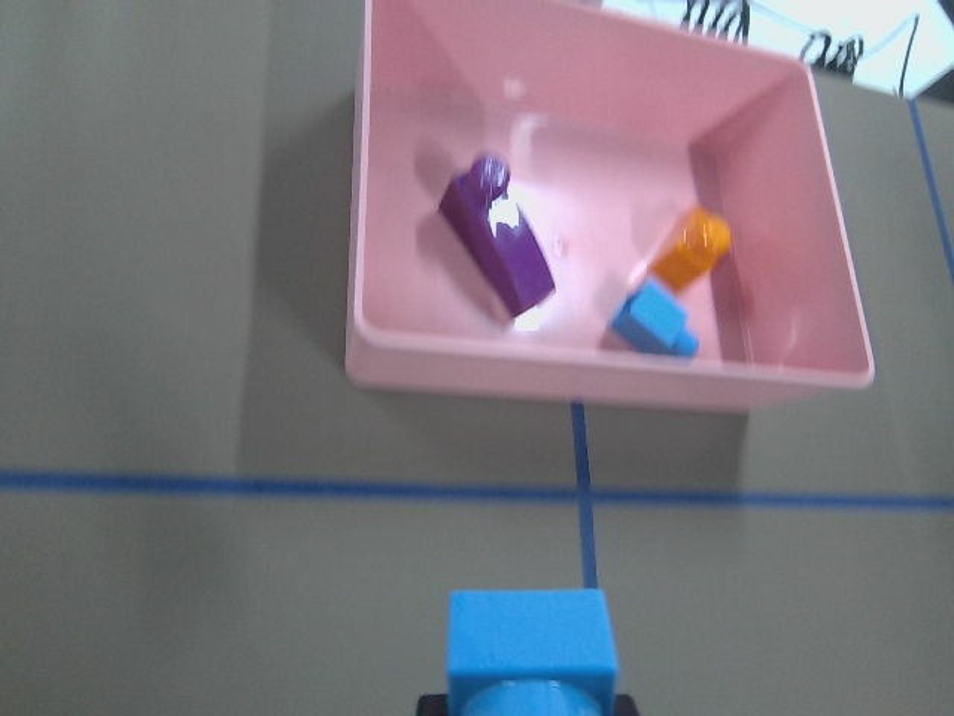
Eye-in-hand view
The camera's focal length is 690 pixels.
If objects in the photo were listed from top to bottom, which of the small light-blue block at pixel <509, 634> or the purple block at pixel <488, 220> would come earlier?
The purple block.
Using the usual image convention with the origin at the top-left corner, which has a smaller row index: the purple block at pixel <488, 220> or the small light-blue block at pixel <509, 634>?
The purple block.
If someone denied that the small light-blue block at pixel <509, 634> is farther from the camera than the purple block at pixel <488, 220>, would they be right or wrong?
Right.
